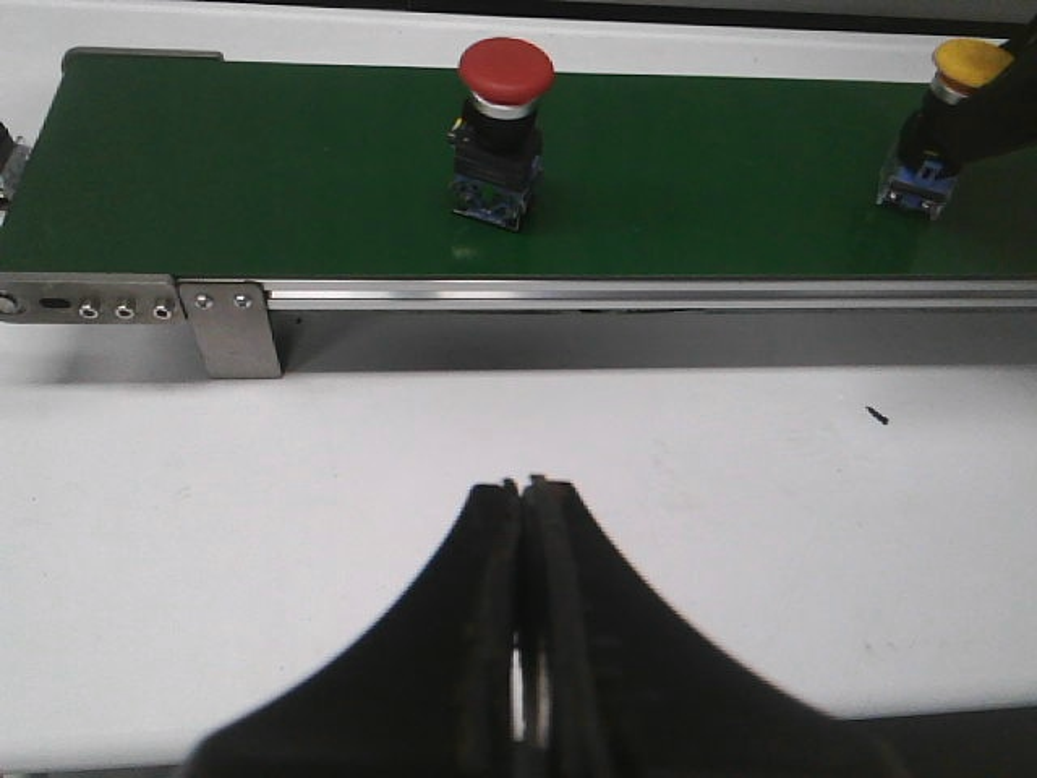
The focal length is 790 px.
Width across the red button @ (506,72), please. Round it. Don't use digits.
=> Four centimetres
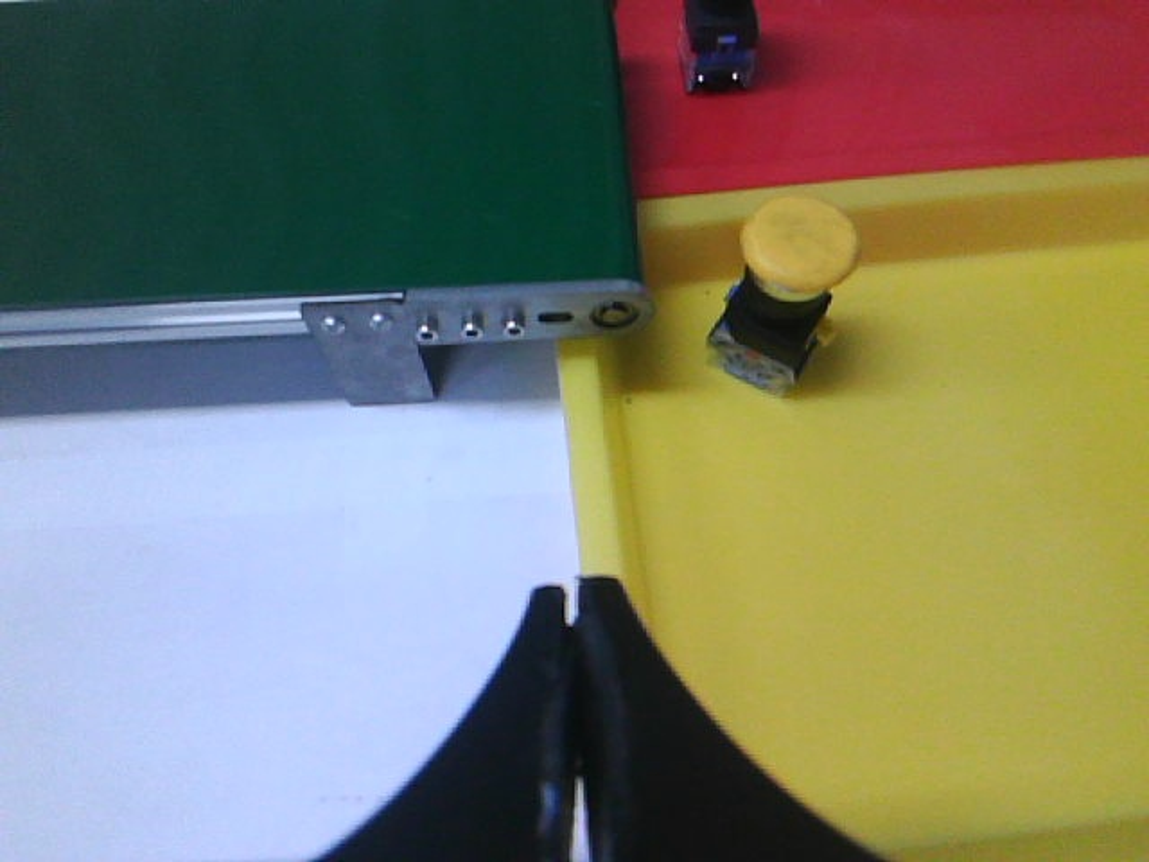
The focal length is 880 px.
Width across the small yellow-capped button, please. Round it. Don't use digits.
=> Four centimetres
